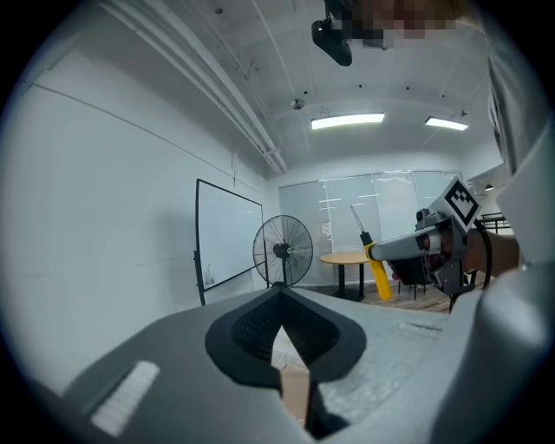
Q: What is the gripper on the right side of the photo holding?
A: It is holding a screwdriver with a yellow and black handle.
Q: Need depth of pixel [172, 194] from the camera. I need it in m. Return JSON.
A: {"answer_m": 0.96}
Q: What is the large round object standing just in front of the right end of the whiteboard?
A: A fan
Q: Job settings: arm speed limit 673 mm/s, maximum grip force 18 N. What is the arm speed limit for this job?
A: The arm speed limit is 673 mm/s.
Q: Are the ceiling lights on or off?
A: The ceiling lights are on.
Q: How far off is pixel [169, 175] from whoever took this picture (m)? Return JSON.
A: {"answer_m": 0.94}
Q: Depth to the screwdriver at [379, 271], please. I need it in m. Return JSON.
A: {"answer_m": 0.15}
